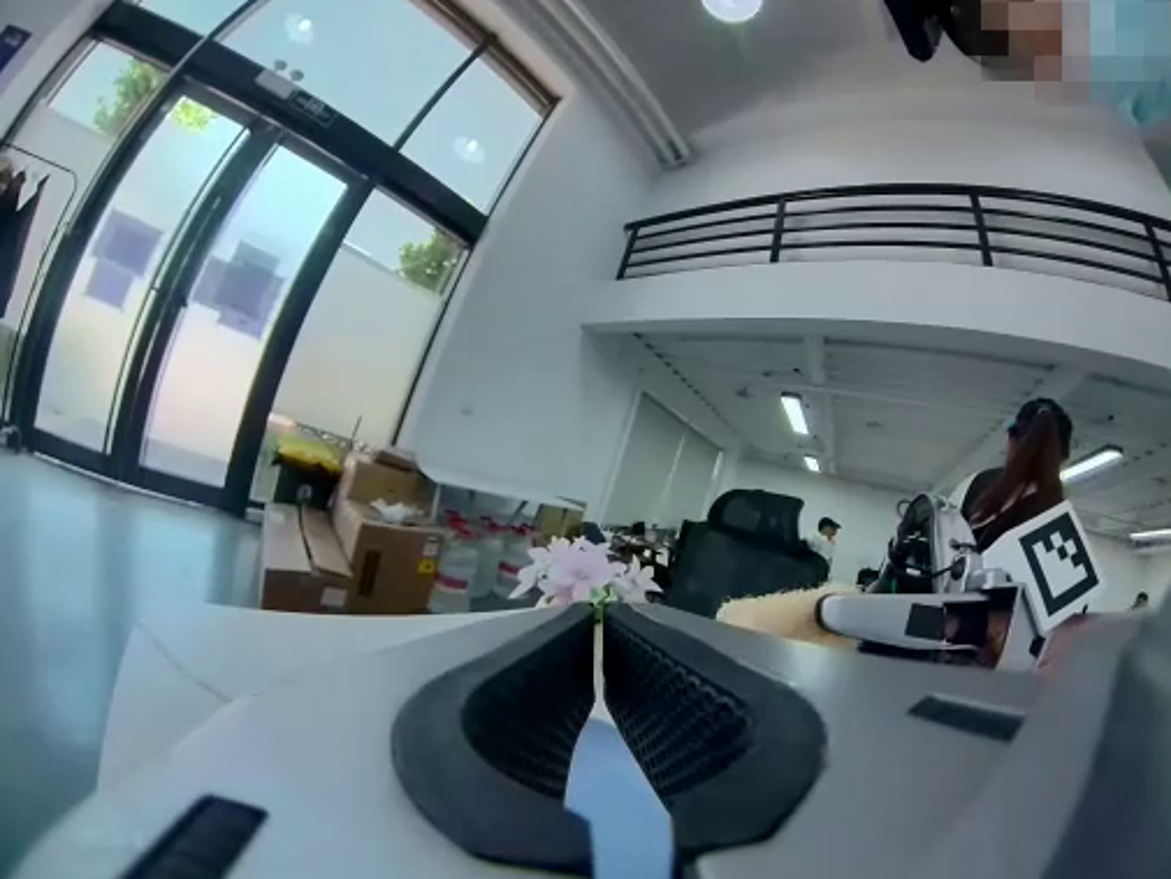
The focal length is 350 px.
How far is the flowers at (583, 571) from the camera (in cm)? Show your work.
Real span ≈ 17.7 cm
Opposite edges: (518, 577), (639, 567)
Apparent span = √((639 − 518)² + (577 − 567)²) = 121 px
Depth = focal length × real span / apparent span = 350 × 17.7 / 121 = 51.2 cm
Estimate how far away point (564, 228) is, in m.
2.909
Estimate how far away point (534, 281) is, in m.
2.779
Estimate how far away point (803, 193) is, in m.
2.293
